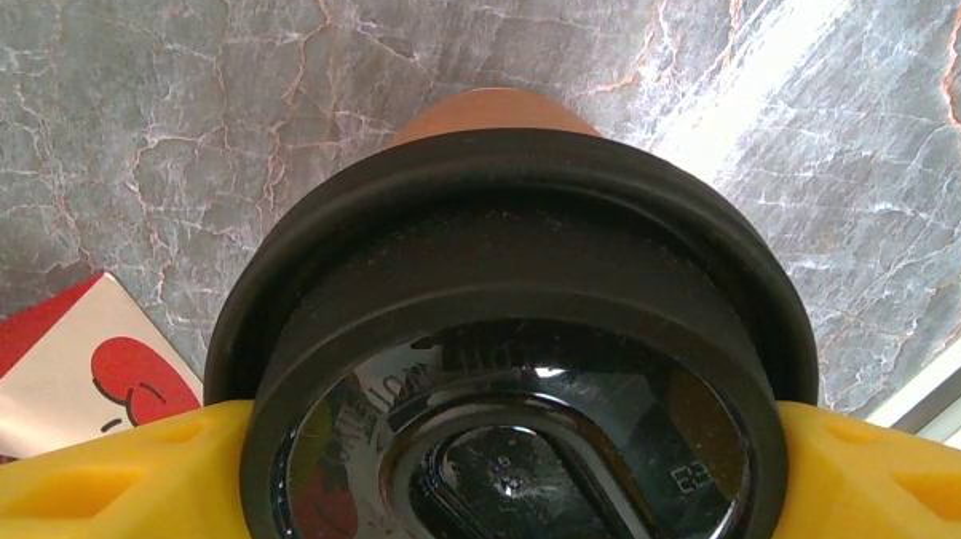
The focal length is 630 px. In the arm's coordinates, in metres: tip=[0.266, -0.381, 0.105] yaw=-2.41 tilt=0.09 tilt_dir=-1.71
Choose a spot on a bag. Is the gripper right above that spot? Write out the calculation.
Bag: pixel (80, 364)
Where the gripper would land: (511, 429)
Error right in the picture ~ -0.107 m
Error up in the picture ~ -0.029 m (measured parallel to the ground, though from here the point appears above the landing spot)
Picture right, in the arm's axes = (cos(yaw), sin(yaw)) = (cos(-2.41), sin(-2.41)) = (-0.744, -0.668)
Picture up, in the arm's axes = (-sin(yaw), cos(yaw)) = (0.668, -0.744)
Move = error right * picture right + error up * picture up = -0.107 * (-0.744, -0.668) + (-0.029) * (0.668, -0.744) = (0.060, 0.093) m
New position = tip + move = (0.266, -0.381) + (0.060, 0.093) = (0.326, -0.288) m
Length of the move = sqrt(0.060**2 + 0.093**2) = 0.111 m
Lined up (within 0.02 m)? 0.111 >= 0.02, so no
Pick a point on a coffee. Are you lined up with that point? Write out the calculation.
Coffee: pixel (511, 276)
Where the gripper would land: (511, 429)
Error right in the picture ~ 0.000 m
Error up in the picture ~ 0.035 m
Picture right, in the arm's axes = (cos(yaw), sin(yaw)) = (cos(-2.41), sin(-2.41)) = (-0.744, -0.668)
Picture up, in the arm's axes = (-sin(yaw), cos(yaw)) = (0.668, -0.744)
Move = error right * picture right + error up * picture up = 0.000 * (-0.744, -0.668) + 0.035 * (0.668, -0.744) = (0.023, -0.026) m
New position = tip + move = (0.266, -0.381) + (0.023, -0.026) = (0.289, -0.407) m
Length of the move = sqrt(0.023**2 + (-0.026)**2) = 0.035 m
Lined up (within 0.02 m)? 0.035 >= 0.02, so no
